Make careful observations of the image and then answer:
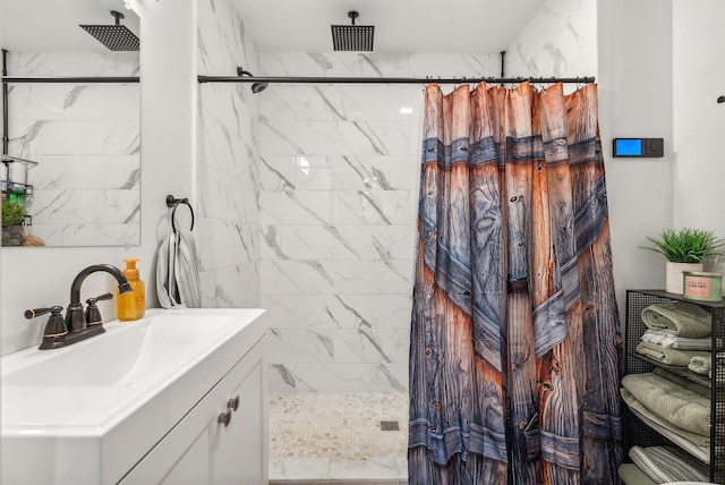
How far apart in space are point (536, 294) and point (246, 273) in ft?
6.21

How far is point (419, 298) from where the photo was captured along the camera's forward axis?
1.74 meters

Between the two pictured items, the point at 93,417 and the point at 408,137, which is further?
the point at 408,137

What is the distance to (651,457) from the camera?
1.56m

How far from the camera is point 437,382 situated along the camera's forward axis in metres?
1.69

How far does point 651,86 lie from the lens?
6.07 feet

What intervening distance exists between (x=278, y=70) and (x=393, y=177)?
1.29 metres

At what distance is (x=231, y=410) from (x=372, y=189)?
7.17 feet

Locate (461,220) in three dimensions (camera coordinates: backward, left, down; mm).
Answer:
(-1693, -449, -100)

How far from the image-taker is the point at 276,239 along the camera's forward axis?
119 inches

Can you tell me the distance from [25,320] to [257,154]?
2.18 m

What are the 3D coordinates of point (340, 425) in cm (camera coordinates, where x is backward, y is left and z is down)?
(-245, 14, 120)

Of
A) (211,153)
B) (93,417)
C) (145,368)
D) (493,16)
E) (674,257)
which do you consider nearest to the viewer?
(93,417)

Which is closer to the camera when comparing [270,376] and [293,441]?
[293,441]

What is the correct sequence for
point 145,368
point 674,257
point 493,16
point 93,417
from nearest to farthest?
point 93,417, point 145,368, point 674,257, point 493,16

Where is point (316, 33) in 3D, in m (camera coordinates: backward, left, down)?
(-2.75, 0.34, -1.54)

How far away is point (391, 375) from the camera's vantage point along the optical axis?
2980mm

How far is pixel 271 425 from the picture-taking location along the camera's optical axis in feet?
8.05

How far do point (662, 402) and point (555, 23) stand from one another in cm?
211

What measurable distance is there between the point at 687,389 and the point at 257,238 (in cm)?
266

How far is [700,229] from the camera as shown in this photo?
171cm

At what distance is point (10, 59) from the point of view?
2.93ft

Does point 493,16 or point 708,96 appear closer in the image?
point 708,96
